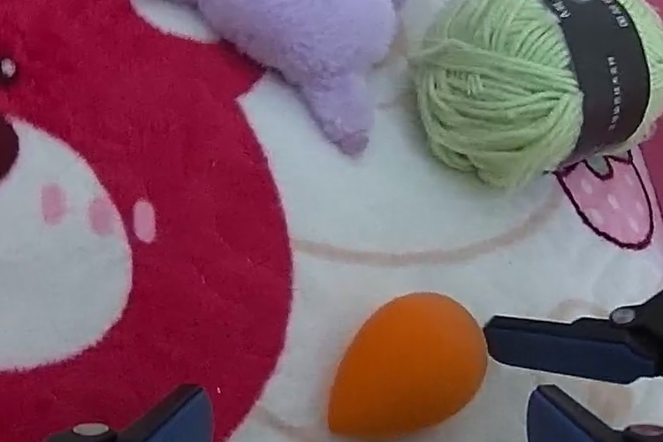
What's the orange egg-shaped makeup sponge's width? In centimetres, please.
4.7 cm
